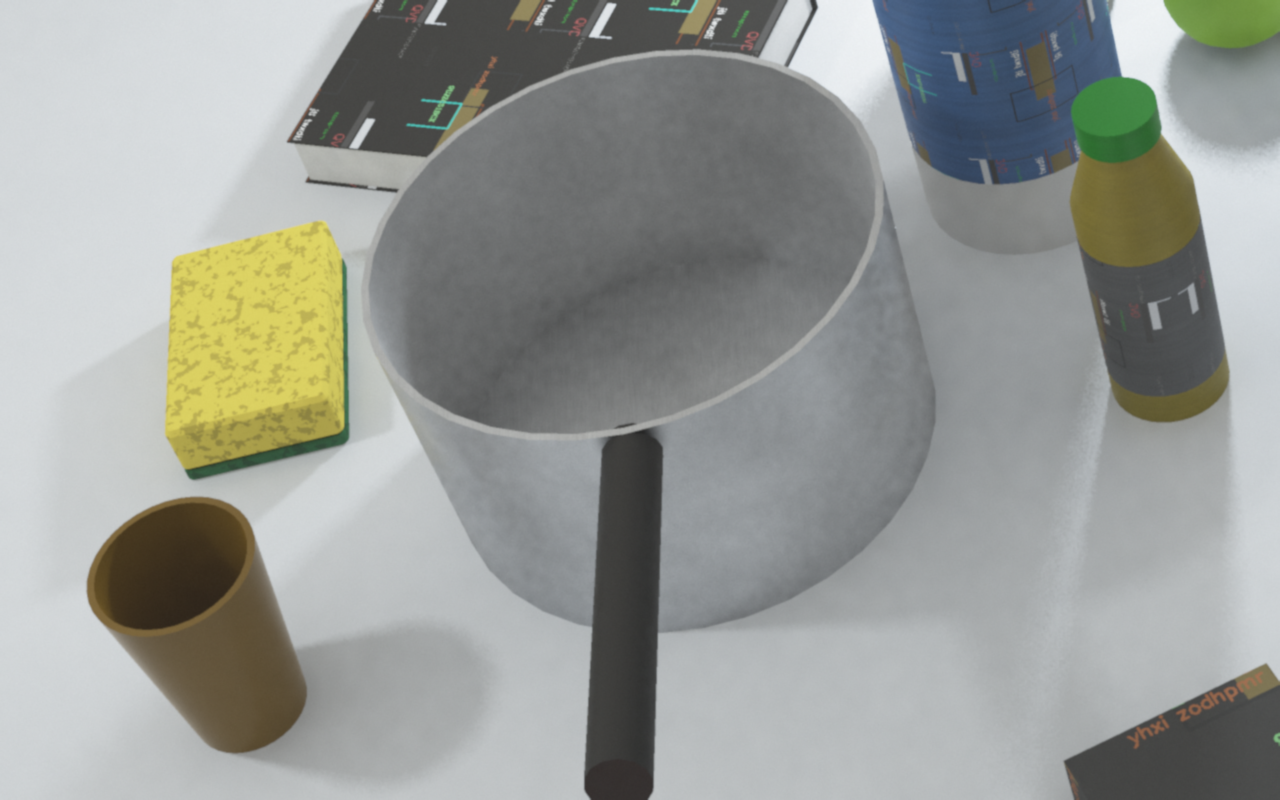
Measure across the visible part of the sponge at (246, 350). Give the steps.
Actual span ≈ 7.4 cm
Opposite edges: (168, 351), (347, 349)
Span in the image = sqrt((347 - 168)^2 + (351 - 349)^2) = 179 px
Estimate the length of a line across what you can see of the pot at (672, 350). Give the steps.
Actual span ≈ 22.8 cm
Opposite edges: (543, 81), (791, 598)
Span in the image = sqrt((791 - 543)^2 + (598 - 81)^2) = 573 px
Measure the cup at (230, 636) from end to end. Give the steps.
Actual span ≈ 10.0 cm
Opposite edges: (130, 519), (299, 716)
Span in the image = sqrt((299 - 130)^2 + (716 - 519)^2) = 260 px
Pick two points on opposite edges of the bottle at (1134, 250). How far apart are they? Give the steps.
Actual span ≈ 4.5 cm
Opposite edges: (1082, 261), (1204, 237)
Span in the image = sqrt((1204 - 1082)^2 + (261 - 237)^2) = 124 px
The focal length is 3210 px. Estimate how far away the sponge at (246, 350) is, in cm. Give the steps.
Distance = focal length * actual span / span in the image = 3210 * 7.4 / 179 = 132.7 cm
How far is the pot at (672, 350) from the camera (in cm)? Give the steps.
Distance = focal length * actual span / span in the image = 3210 * 22.8 / 573 = 127.7 cm
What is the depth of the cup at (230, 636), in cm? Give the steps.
Distance = focal length * actual span / span in the image = 3210 * 10.0 / 260 = 123.5 cm
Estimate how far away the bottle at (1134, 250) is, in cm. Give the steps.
Distance = focal length * actual span / span in the image = 3210 * 4.5 / 124 = 116.5 cm
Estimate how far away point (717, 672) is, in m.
1.19
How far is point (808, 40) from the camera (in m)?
1.41
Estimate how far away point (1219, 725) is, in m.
1.08
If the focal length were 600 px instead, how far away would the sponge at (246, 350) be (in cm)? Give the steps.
Distance = focal length * actual span / span in the image = 600 * 7.4 / 179 = 24.8 cm
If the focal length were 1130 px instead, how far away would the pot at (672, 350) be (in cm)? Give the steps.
Distance = focal length * actual span / span in the image = 1130 * 22.8 / 573 = 45.0 cm
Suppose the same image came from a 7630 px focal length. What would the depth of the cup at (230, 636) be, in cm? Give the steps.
Distance = focal length * actual span / span in the image = 7630 * 10.0 / 260 = 293.5 cm
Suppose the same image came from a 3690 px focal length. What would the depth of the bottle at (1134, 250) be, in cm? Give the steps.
Distance = focal length * actual span / span in the image = 3690 * 4.5 / 124 = 133.9 cm
